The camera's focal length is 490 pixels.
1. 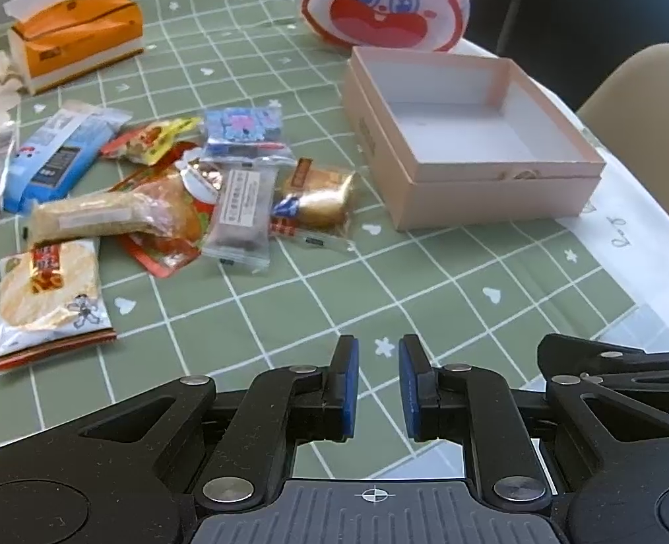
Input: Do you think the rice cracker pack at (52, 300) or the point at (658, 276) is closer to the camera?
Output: the rice cracker pack at (52, 300)
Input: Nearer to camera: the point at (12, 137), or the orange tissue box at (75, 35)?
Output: the point at (12, 137)
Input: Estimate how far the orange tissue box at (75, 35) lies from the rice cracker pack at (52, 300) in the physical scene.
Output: approximately 34.6 centimetres
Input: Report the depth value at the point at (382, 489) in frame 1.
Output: approximately 6.4 centimetres
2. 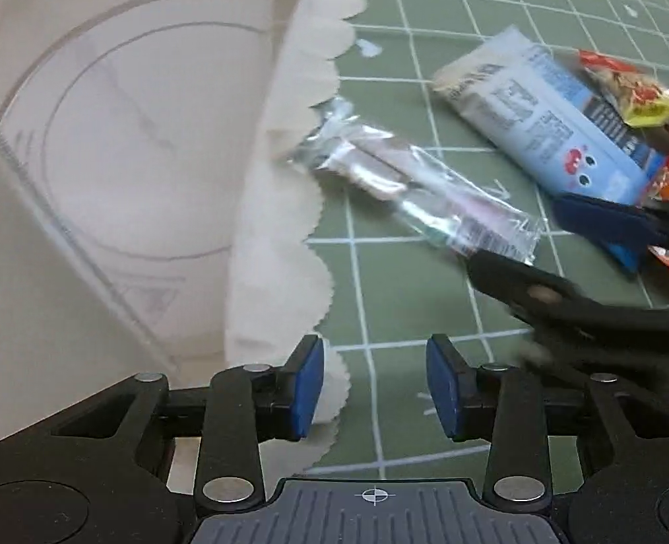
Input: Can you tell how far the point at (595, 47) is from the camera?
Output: approximately 30.3 centimetres
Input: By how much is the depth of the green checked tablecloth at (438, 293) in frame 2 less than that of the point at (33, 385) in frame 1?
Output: 6.0 centimetres
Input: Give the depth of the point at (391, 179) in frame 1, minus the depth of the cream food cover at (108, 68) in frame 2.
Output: 14.9 centimetres
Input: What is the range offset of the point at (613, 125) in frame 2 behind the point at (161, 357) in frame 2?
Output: approximately 10.2 centimetres
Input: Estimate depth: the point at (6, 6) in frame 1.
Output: approximately 39.8 centimetres
